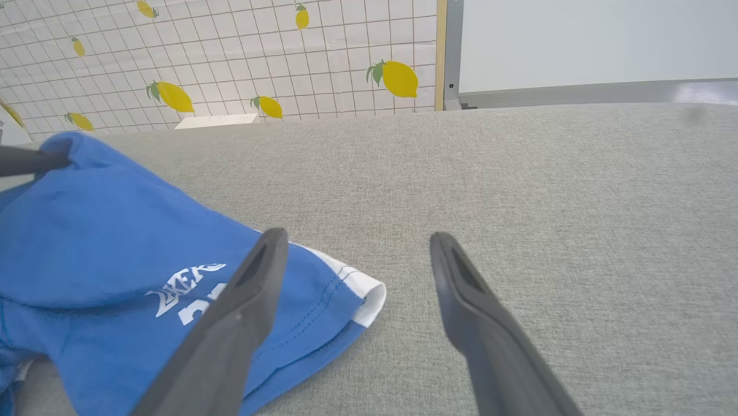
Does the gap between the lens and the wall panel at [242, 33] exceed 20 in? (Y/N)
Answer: Y
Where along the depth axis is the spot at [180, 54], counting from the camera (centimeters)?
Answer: 84.0
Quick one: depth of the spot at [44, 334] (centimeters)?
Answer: 16.7
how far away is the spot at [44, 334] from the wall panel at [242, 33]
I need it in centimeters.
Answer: 79.0
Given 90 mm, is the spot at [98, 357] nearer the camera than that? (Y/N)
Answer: N
